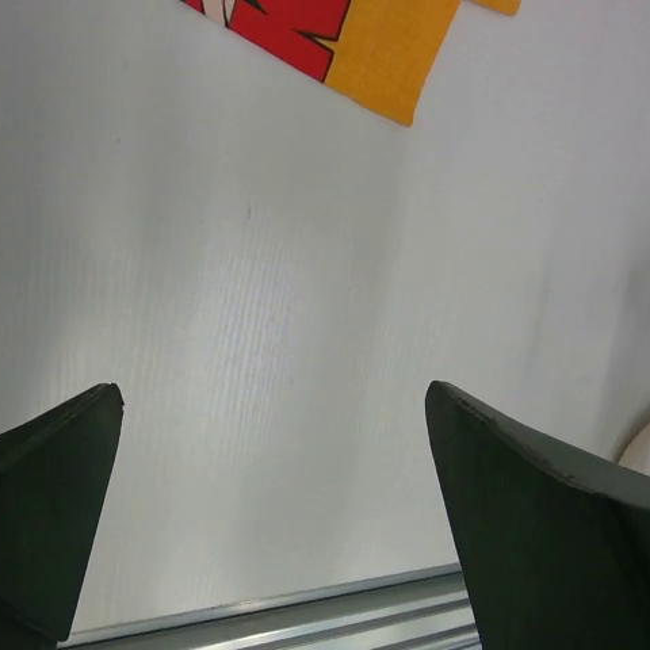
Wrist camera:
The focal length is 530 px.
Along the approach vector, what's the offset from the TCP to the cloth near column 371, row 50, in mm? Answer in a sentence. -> Counting only the direction the gripper points, the cloth near column 371, row 50 is ahead of the jaw tips by 264 mm.
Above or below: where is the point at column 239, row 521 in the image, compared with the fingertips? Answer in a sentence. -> The point at column 239, row 521 appears below the fingertips in the image.
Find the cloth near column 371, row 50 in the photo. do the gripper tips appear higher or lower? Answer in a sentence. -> In the photo, the gripper tips appear lower than the cloth near column 371, row 50.
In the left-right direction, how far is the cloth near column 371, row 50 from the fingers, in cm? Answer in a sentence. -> For the fingers to line up with the cloth near column 371, row 50, the hand should shift 6.1 cm right.
